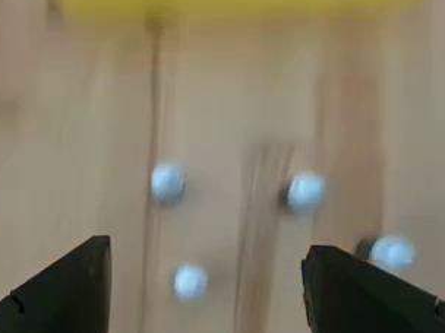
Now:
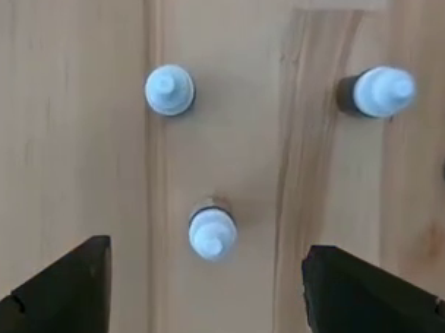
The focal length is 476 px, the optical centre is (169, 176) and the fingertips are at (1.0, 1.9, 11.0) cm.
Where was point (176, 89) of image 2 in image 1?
[174, 182]
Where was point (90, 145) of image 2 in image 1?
[105, 222]
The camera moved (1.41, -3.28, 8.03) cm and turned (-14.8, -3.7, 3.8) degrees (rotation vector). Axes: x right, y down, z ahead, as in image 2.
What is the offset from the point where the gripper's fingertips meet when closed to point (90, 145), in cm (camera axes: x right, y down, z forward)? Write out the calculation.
Match in image 1: (105, 222)
Lens distortion: small
With the camera's turn undone = (105, 222) rotated by (14.8, 3.7, -3.8) degrees = (135, 102)
Shift in x = 135 - 90 = 45 px
Pixels from centre = 135 - 169 = -34 px
Depth = (focal length * move right - pixels from centre * move ahead) / shift = (476 * 1.41 - (-34) * 8.03) / 45 = (671.16 - (-273.02)) / 45 = 944.18 / 45 = 21.0 cm
Right of the camera = (x - centre x) * depth / focal length = (90 - 169) * 21.0 / 476 = -3.5 cm
Down from the camera = (y - centre y) * depth / focal length = (145 - 176) * 21.0 / 476 = -1.4 cm
Offset = (right, down, depth) - fingertips = (-3.5, -1.4, 21.0) - (1.0, 1.9, 11.0) = (-4.5, -3.3, 10.0) cm
Between the fingers? no
